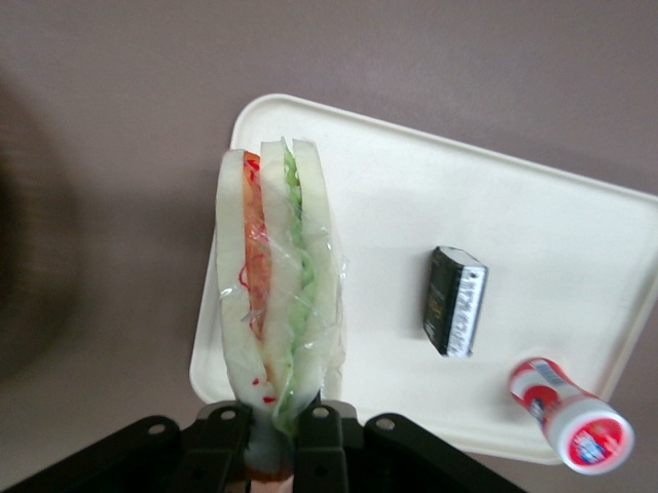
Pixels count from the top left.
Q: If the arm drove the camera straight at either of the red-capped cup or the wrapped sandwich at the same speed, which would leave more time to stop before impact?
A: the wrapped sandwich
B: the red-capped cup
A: B: the red-capped cup
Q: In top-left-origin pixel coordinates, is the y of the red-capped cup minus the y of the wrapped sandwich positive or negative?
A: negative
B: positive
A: B: positive
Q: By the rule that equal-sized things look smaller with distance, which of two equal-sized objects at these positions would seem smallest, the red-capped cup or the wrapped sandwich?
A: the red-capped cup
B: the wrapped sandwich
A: A: the red-capped cup
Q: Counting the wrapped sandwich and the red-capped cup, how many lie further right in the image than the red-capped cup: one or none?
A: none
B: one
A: A: none
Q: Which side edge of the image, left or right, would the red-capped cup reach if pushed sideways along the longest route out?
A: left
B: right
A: A: left
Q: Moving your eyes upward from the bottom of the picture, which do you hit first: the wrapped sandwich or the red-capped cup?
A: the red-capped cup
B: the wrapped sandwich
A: A: the red-capped cup
